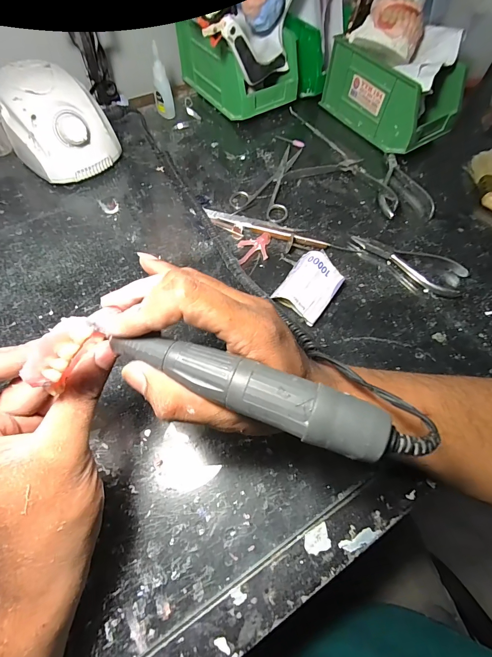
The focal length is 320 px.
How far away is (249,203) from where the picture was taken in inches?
15.66

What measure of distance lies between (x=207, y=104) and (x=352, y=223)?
31.4 cm

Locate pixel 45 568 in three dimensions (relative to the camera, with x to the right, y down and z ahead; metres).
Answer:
(-0.098, 0.118, 0.158)

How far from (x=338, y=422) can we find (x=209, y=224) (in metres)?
0.284

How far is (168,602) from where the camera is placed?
216 mm

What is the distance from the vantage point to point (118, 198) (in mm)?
395

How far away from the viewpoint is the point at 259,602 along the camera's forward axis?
0.219 m

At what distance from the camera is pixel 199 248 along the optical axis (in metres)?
0.363

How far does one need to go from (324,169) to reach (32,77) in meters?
0.360

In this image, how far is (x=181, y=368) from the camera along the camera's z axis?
0.524ft

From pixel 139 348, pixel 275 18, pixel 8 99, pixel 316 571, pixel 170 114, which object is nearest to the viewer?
pixel 139 348

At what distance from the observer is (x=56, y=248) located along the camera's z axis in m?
0.356

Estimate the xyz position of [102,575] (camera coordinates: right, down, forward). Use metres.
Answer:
(-0.099, 0.170, 0.223)

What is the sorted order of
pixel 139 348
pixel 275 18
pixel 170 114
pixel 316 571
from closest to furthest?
pixel 139 348 < pixel 316 571 < pixel 275 18 < pixel 170 114

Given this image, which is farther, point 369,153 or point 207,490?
point 369,153

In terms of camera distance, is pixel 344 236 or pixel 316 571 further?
pixel 344 236

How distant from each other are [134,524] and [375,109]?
0.553 m

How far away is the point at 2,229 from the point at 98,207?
0.348ft

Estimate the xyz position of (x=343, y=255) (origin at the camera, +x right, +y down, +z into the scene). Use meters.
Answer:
(0.110, -0.083, 0.364)

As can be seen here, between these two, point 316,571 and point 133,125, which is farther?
point 133,125

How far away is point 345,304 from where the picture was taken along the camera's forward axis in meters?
0.335

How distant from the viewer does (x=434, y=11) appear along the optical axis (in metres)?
0.609

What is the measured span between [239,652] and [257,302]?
0.733 ft
